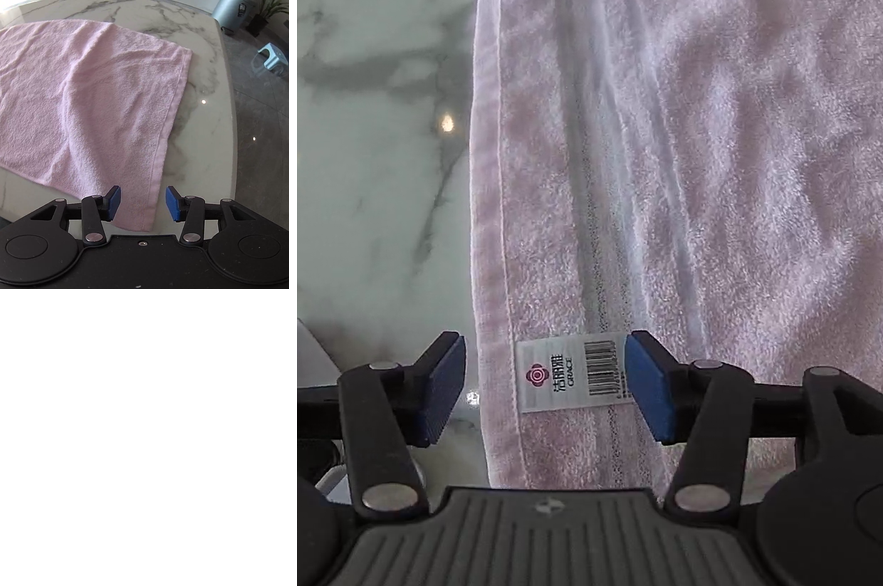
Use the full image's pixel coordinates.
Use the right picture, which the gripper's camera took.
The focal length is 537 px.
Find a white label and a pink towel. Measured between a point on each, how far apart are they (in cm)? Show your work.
White label: at (566, 376), depth ≈ 20.7 cm
Pink towel: at (784, 142), depth ≈ 23.2 cm
Gap in the image plane ≈ 14.3 cm
Depth gap = 23.2 - 20.7 = 2.5 cm
Total distance = √(gap in the image plane² + depth gap²) = √(14.3² + 2.5²) = 14.5 cm
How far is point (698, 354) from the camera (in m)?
0.20
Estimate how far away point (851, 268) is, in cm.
20.6
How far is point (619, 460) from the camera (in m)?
0.19
